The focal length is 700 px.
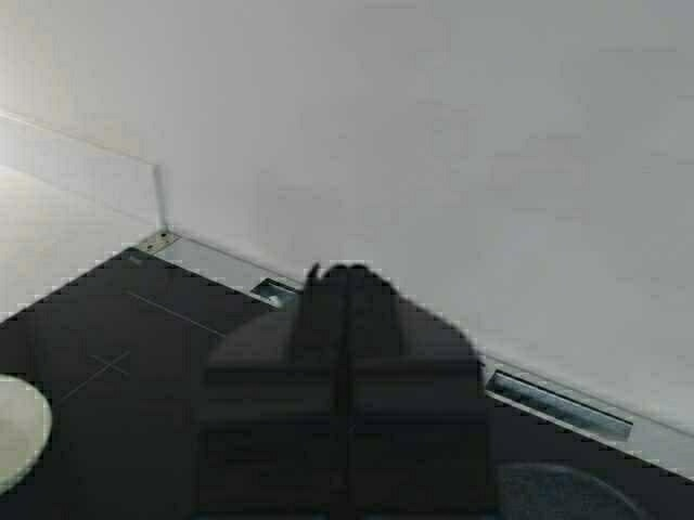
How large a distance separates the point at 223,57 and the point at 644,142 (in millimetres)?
476

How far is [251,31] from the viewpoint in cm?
76.8

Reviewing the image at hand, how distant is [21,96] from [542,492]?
934 mm

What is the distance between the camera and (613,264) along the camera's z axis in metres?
0.672

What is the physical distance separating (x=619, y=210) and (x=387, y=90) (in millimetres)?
257

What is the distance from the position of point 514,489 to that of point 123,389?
0.422 meters

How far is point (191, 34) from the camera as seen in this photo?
2.681ft

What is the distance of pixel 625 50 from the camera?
0.570 metres

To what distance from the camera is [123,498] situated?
63.2 centimetres

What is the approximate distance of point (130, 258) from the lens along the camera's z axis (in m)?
0.966

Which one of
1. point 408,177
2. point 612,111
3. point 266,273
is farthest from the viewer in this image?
point 266,273

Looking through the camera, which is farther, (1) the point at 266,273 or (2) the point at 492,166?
(1) the point at 266,273

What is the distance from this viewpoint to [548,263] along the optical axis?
710 mm

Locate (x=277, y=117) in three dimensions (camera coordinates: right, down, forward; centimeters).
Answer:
(-11.7, -14.6, 80.8)

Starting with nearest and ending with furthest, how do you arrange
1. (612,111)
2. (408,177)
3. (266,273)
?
(612,111)
(408,177)
(266,273)

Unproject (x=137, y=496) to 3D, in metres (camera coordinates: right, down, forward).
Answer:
(-0.220, 0.233, 0.635)

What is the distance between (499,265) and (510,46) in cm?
23.6

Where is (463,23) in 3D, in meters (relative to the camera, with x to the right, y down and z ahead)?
(0.078, -0.200, 0.633)

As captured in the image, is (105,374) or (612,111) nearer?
(612,111)

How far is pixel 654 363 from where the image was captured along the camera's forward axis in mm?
699

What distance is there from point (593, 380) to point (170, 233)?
621 mm

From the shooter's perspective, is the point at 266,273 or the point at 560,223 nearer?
the point at 560,223

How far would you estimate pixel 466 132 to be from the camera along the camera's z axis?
68.7 centimetres
